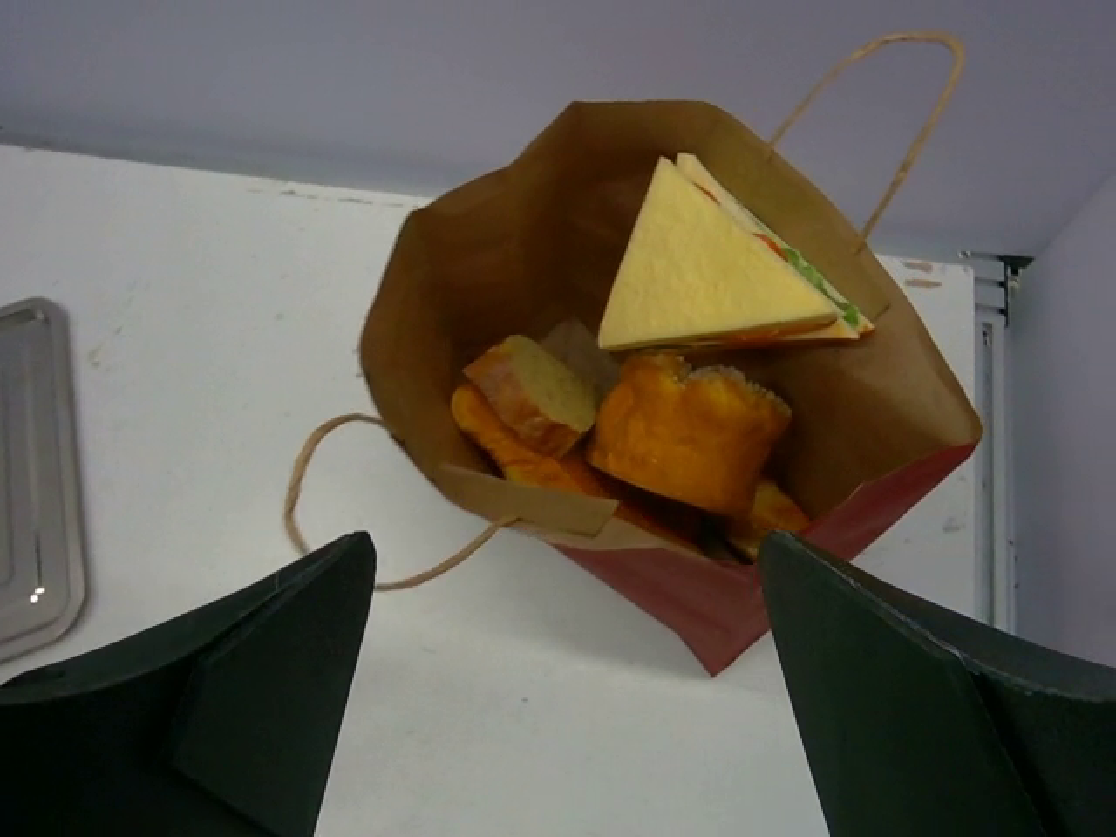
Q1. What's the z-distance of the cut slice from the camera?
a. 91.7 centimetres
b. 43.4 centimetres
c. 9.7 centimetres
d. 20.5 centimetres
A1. b

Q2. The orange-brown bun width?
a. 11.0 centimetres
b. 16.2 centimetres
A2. a

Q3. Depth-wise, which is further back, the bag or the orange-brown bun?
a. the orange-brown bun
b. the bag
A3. a

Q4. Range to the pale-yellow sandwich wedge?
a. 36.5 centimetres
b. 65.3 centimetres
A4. a

